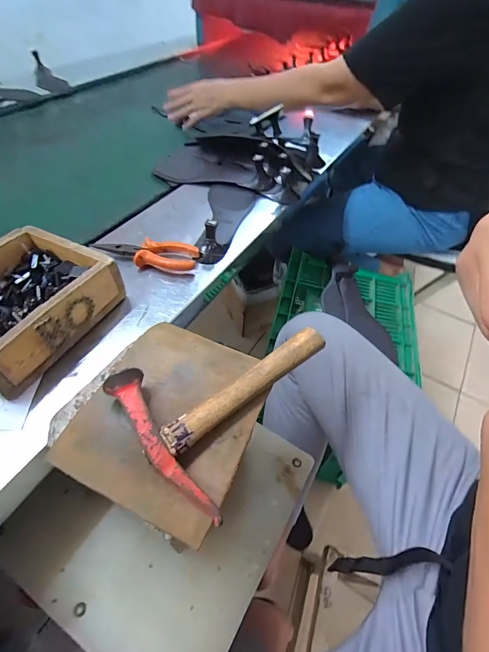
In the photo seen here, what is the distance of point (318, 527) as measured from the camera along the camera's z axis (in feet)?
3.091

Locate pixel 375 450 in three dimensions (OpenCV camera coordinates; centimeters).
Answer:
(17.5, 16.6, 44.8)

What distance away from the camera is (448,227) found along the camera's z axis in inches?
29.67

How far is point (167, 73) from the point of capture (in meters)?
1.159

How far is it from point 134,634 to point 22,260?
441 millimetres

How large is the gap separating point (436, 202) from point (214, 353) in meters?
0.668

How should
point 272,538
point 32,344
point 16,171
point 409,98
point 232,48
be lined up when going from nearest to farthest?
point 32,344 → point 272,538 → point 409,98 → point 16,171 → point 232,48

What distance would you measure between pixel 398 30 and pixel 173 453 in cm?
75.4

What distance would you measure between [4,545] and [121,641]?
0.156 meters

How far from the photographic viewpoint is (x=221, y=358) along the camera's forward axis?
0.352 metres

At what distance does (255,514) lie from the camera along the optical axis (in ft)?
1.305

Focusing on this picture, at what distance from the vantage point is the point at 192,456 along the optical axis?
0.286 metres

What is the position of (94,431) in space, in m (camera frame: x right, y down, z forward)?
(-0.131, 0.091, 0.292)

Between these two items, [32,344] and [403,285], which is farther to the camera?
[403,285]

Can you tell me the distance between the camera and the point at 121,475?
27.1cm

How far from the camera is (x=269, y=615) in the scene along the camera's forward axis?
1.793 ft

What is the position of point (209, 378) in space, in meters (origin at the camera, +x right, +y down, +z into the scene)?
(-0.035, 0.053, 0.336)

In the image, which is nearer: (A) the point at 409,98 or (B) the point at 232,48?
(A) the point at 409,98

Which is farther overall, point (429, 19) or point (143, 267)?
point (429, 19)

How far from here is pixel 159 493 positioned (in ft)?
0.877

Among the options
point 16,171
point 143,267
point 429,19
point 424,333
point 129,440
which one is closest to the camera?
point 129,440

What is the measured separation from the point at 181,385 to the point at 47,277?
23.8cm

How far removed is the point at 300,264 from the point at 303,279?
3.9cm
